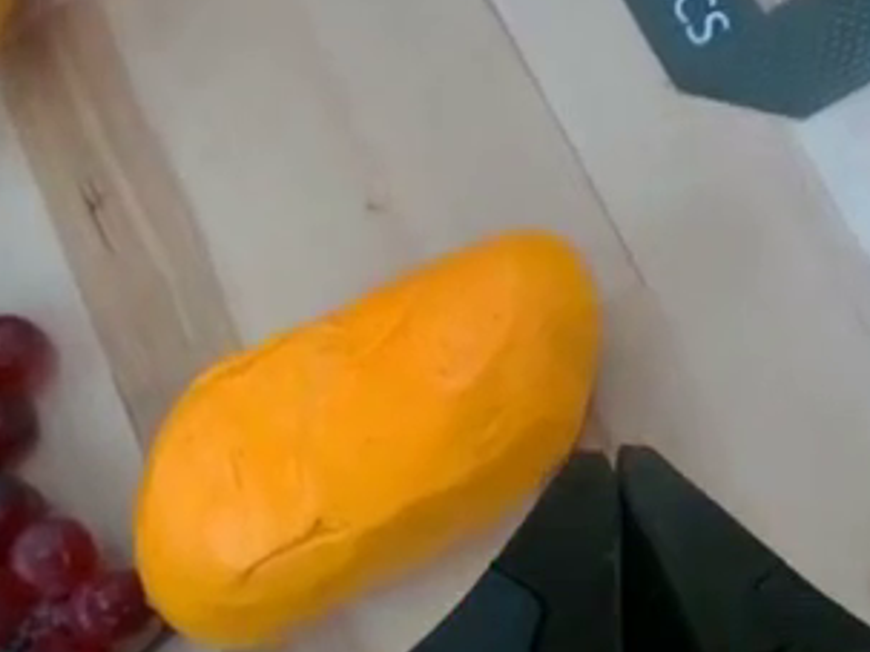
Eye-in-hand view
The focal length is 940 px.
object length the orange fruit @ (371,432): 10.6 centimetres
